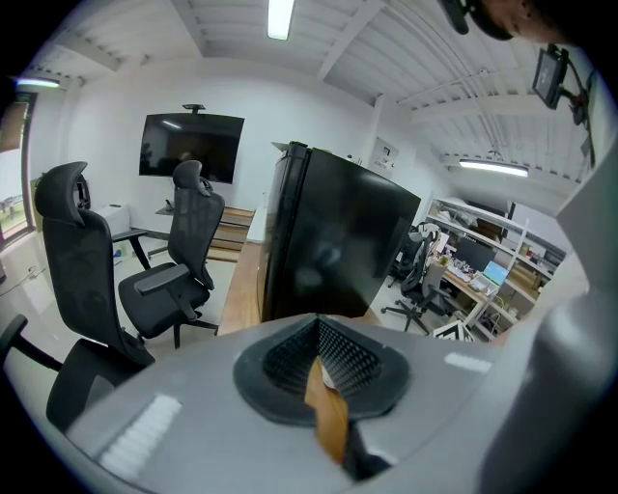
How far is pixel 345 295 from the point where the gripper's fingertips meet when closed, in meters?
0.339

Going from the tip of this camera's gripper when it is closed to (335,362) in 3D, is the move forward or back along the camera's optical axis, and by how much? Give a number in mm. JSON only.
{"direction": "back", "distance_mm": 26}

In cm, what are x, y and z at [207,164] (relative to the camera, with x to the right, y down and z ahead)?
(-108.2, -83.4, 120.4)

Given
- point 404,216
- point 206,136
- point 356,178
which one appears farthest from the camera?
point 206,136

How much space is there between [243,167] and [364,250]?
182.9 cm

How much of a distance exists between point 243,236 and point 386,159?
2.318 m

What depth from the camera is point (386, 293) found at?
203.4cm

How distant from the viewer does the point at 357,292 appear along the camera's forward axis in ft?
1.420

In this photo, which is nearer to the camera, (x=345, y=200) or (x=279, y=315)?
(x=345, y=200)

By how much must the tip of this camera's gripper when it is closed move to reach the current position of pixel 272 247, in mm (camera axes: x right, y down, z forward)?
(-90, -48, 189)

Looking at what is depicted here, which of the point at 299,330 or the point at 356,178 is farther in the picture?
the point at 356,178

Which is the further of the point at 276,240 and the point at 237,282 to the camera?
the point at 237,282

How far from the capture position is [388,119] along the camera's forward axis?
159.7 cm

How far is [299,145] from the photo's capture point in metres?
0.226

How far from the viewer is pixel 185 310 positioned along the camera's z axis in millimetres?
550

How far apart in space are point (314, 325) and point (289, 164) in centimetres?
25.0

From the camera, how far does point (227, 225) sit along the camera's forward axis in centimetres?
171.1

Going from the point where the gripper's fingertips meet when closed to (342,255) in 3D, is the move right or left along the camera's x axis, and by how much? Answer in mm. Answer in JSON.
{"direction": "right", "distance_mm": 66}

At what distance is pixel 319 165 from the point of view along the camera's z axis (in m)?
0.243

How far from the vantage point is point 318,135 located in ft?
5.322

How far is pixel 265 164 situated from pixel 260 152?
0.156m

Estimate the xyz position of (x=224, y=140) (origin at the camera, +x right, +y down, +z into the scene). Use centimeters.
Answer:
(-87.9, -105.8, 115.3)

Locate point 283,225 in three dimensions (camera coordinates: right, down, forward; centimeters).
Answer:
(-5.5, -3.8, 27.8)

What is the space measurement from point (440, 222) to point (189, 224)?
3.891m

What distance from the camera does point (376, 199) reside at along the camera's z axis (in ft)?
0.998

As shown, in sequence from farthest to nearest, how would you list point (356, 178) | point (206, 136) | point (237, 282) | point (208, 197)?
point (206, 136) → point (208, 197) → point (237, 282) → point (356, 178)

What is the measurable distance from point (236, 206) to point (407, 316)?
2.547 meters
